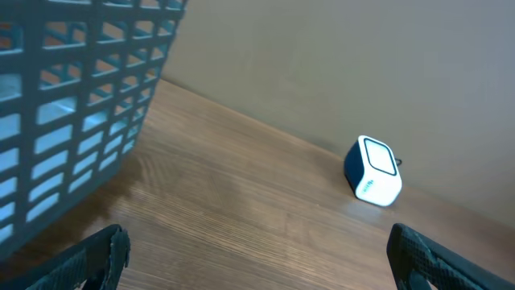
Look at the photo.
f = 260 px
Q1. What's the left-right and up-down distance between where the gripper is pointing and the grey-blue plastic lattice basket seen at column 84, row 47?
A1. 3.8 in left and 2.3 in up

Q2. Would a 2.3 in advance of the TCP along its approach vector fall short of the grey-blue plastic lattice basket? (Y/N)
A2. Y

